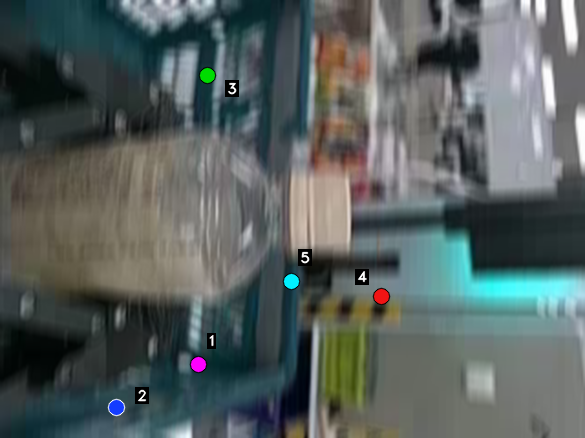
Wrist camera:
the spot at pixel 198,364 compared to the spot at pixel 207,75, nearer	The spot at pixel 198,364.
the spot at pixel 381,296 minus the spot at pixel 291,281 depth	66.5 inches.
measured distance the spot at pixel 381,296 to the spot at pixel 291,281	70.5 inches.
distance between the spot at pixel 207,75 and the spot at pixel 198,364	13.5 inches.
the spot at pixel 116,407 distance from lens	9.8 inches.
